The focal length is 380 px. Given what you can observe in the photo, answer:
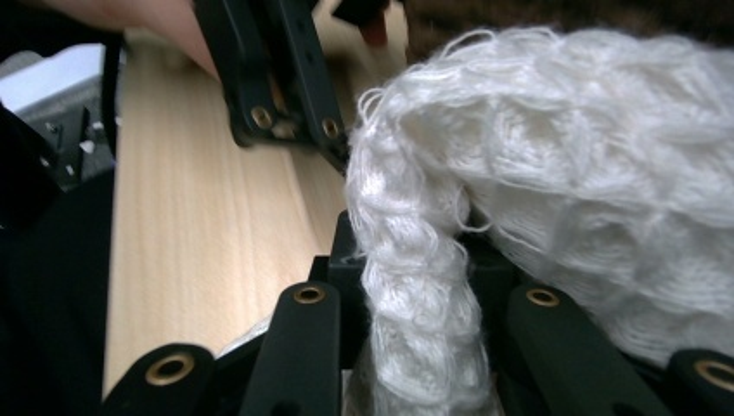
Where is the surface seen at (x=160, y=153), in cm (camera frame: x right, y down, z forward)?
(-10.0, -2.7, 18.3)

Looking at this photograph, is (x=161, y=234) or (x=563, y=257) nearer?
(x=563, y=257)

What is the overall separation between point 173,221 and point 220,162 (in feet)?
0.112

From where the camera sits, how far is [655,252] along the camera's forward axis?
68 millimetres

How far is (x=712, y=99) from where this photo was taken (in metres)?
0.064

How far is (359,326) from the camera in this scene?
0.261ft

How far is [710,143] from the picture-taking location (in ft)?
0.209

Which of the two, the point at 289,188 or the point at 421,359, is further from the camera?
the point at 289,188

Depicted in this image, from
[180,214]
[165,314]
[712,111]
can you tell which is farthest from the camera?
[180,214]

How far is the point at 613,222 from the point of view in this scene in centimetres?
6.8

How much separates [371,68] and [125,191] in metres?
0.135

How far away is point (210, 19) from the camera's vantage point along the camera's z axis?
0.368 ft

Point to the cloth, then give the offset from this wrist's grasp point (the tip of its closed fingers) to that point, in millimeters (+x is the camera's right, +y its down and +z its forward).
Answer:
[416,286], offset (1, 6, -42)

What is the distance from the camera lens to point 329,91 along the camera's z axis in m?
0.122

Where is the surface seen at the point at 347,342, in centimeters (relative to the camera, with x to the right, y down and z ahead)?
(-0.4, 2.8, 8.0)

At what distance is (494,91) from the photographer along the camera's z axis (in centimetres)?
6.9

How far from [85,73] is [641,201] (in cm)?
156.5
